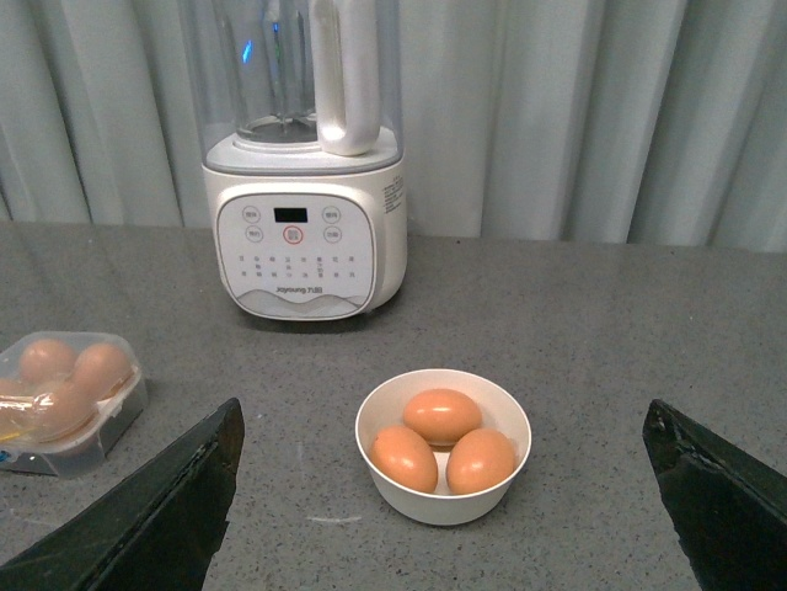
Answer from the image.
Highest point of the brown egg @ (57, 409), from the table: 5.6 cm
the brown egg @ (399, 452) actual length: 4.8 cm
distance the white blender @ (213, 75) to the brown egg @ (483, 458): 41.2 cm
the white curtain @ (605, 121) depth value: 66.8 cm
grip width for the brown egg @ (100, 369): 3.9 cm
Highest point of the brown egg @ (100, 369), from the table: 5.8 cm
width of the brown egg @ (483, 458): 4.7 cm
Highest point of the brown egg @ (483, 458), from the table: 4.5 cm
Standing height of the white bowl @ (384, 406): 4.7 cm
